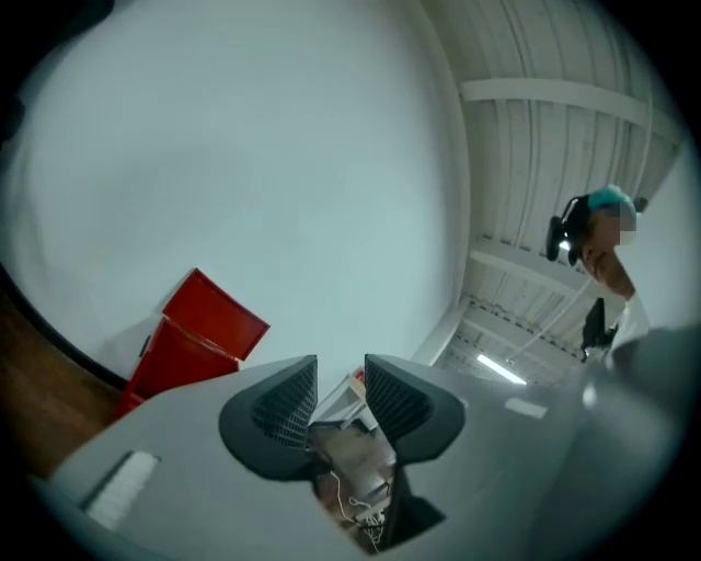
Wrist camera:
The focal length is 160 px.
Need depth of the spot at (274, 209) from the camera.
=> The scene depth at the spot at (274, 209) is 18.2 inches.
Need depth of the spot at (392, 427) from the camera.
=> The scene depth at the spot at (392, 427) is 3.3 inches.
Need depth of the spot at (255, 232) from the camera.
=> The scene depth at the spot at (255, 232) is 17.8 inches.
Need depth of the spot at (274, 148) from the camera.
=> The scene depth at the spot at (274, 148) is 15.3 inches.
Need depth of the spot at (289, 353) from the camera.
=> The scene depth at the spot at (289, 353) is 26.4 inches.
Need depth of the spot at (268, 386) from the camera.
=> The scene depth at the spot at (268, 386) is 2.4 inches.
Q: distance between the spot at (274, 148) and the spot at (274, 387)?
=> A string stretched from the spot at (274, 148) to the spot at (274, 387) would measure 22.8 inches.
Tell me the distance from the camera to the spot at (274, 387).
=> The estimated depth of the spot at (274, 387) from the camera is 2.4 inches.
